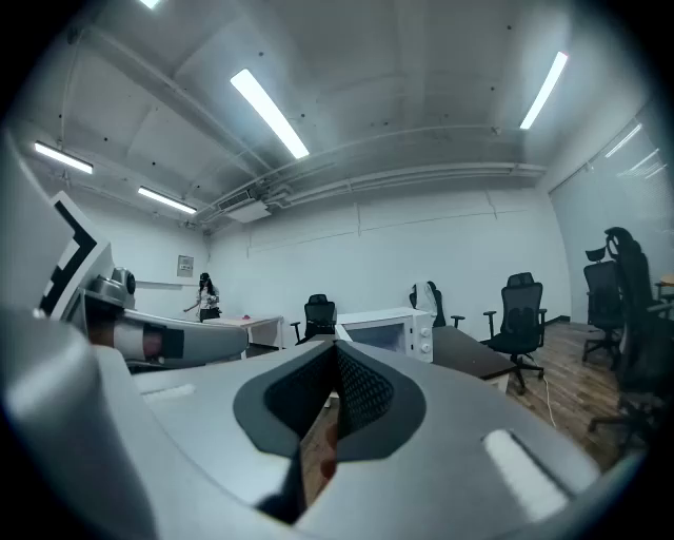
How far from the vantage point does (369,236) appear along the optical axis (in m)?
2.655

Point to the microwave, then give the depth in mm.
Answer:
(390,330), 814 mm

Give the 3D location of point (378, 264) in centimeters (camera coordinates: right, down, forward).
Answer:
(66.2, -0.8, 253.9)

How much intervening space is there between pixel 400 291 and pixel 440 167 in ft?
6.462

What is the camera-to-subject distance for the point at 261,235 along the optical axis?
343.0cm

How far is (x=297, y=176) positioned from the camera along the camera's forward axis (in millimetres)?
2573

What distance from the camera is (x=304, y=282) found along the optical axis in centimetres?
290.5

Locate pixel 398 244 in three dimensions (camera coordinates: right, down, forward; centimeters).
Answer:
(98.8, -33.3, 248.5)

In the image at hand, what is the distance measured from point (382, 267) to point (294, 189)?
2.181 meters

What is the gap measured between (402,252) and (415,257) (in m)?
0.217

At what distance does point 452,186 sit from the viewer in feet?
7.577

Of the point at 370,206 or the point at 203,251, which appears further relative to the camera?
the point at 203,251

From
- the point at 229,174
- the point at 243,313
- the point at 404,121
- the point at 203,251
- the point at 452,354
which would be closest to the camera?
the point at 452,354

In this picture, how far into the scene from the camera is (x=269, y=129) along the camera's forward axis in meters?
1.871

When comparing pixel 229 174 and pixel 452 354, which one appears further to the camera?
pixel 229 174

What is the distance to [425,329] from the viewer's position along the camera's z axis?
0.637m

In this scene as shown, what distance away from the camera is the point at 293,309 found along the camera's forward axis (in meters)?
2.898

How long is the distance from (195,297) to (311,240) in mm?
3674
